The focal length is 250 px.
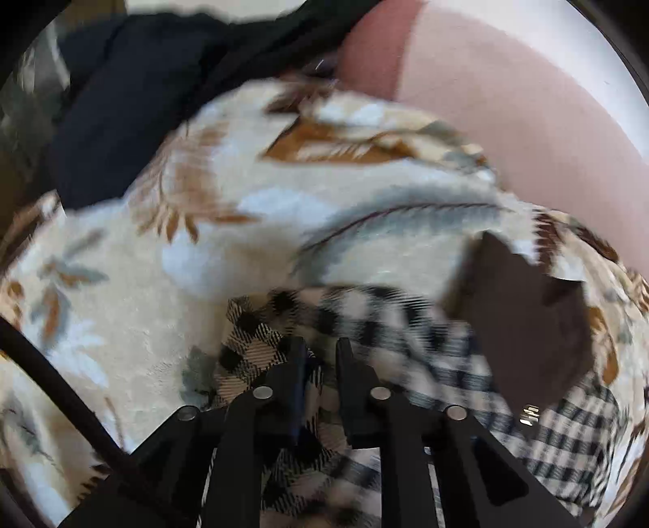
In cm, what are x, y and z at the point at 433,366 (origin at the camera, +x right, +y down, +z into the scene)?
(7.2, 5.5, 14.3)

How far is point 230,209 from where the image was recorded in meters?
0.205

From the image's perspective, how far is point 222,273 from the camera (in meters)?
0.180

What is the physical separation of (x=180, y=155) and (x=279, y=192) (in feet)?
0.432

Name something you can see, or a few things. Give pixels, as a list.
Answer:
- dark garment (134, 94)

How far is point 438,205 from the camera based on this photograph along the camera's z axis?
0.719 feet

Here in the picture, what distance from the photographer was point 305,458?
10.0cm

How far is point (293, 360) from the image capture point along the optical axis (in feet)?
0.310

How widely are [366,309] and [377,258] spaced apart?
5.7 centimetres

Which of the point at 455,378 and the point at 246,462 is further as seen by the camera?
the point at 455,378

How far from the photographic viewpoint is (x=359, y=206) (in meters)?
0.212

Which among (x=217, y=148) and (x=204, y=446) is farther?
(x=217, y=148)

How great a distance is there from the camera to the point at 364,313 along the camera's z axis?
5.77 inches

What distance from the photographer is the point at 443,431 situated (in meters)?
0.062

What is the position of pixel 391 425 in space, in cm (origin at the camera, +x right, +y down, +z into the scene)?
(2.1, 4.2, 6.2)

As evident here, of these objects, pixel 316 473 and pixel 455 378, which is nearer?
pixel 316 473

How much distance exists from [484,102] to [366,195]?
20.9 centimetres

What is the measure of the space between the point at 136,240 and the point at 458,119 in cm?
37.9
